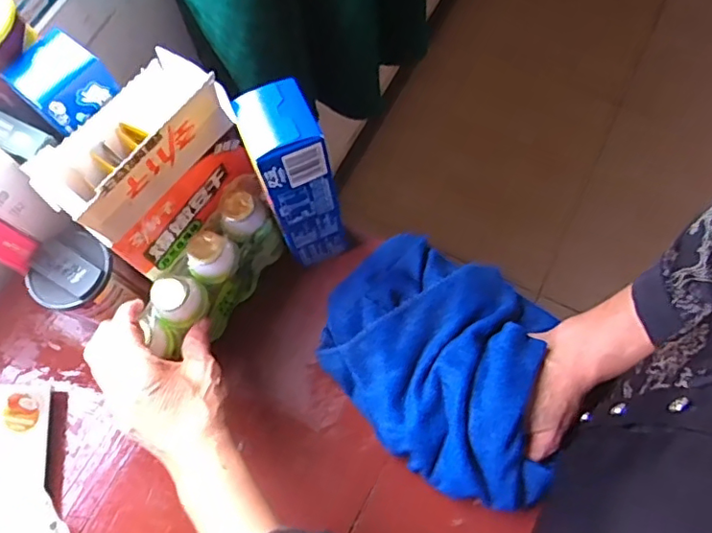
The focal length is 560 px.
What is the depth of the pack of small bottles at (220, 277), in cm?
48.1
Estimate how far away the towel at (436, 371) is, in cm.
47.2
